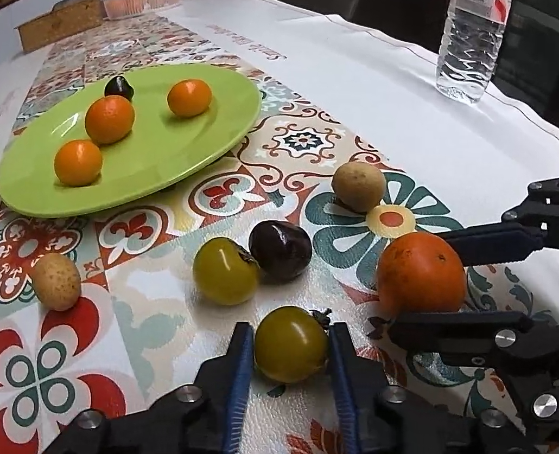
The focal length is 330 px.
Please compare the spot at pixel 188,414 and the spot at pixel 485,29 and say which is nearer to the camera.
The spot at pixel 188,414.

Does the spot at pixel 439,372 lie farther from the camera than the spot at pixel 231,436? (yes/no)
Yes.

How far away does the spot at pixel 40,430 sit from the point where this was shot?
94 mm.

